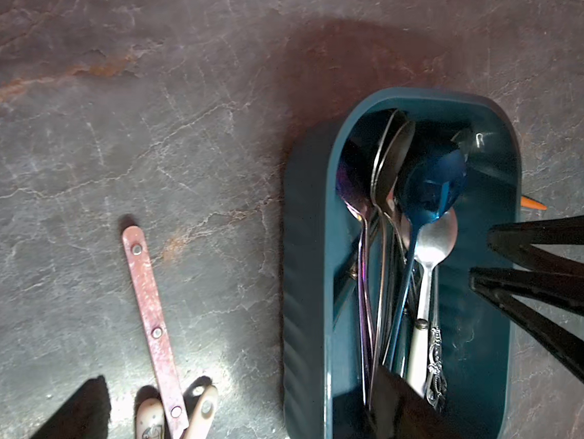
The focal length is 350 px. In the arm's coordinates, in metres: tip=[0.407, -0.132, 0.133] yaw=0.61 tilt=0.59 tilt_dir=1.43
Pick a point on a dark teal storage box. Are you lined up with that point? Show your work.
Dark teal storage box: at (323, 416)
Spot straight below the gripper: (158, 279)
Gap right in the image ≈ 0.070 m
Gap up in the image ≈ -0.059 m
Image right, in the arm's axes = (cos(yaw), sin(yaw)) = (cos(0.61), sin(0.61)) = (0.820, 0.573)
Image up, in the arm's axes = (-sin(yaw), cos(yaw)) = (-0.573, 0.820)
Move = gap right × image right + gap up × image up = 0.070 × (0.820, 0.573) + (-0.059) × (-0.573, 0.820) = (0.091, -0.008) m
Target = tip + move = (0.407, -0.132) + (0.091, -0.008) = (0.498, -0.140) m
Length of the move = √(0.091² + (-0.008)²) = 0.091 m
Lined up (within 0.02 m)? 0.091 ≥ 0.02, so no
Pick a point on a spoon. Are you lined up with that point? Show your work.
Spoon: at (350, 187)
Spot straight below the gripper: (158, 279)
Gap right in the image ≈ 0.126 m
Gap up in the image ≈ 0.050 m
Image right, in the arm's axes = (cos(yaw), sin(yaw)) = (cos(0.61), sin(0.61)) = (0.820, 0.573)
Image up, in the arm's axes = (-sin(yaw), cos(yaw)) = (-0.573, 0.820)
Move = gap right × image right + gap up × image up = 0.126 × (0.820, 0.573) + 0.050 × (-0.573, 0.820) = (0.075, 0.113) m
Target = tip + move = (0.407, -0.132) + (0.075, 0.113) = (0.482, -0.019) m
Length of the move = √(0.075² + 0.113²) = 0.136 m
Lined up (within 0.02 m)? 0.136 ≥ 0.02, so no
